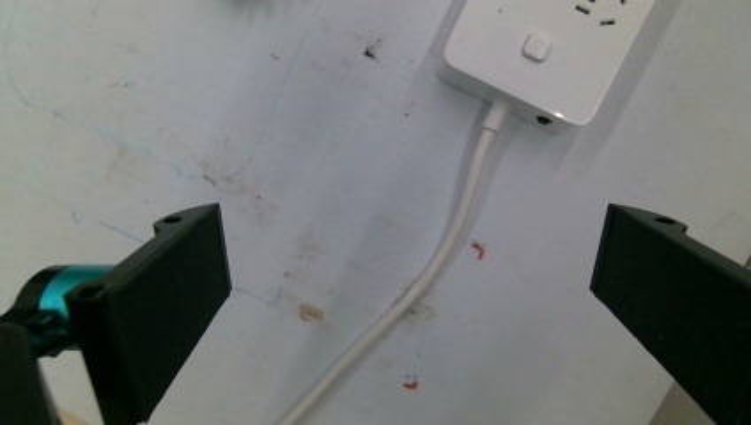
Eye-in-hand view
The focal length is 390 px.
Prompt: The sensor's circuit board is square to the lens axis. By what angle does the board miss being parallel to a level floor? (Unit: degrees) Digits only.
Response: 5

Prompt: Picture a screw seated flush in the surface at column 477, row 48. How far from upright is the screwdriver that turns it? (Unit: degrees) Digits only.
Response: 0

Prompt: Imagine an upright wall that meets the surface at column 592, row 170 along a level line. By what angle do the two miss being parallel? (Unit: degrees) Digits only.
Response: 90

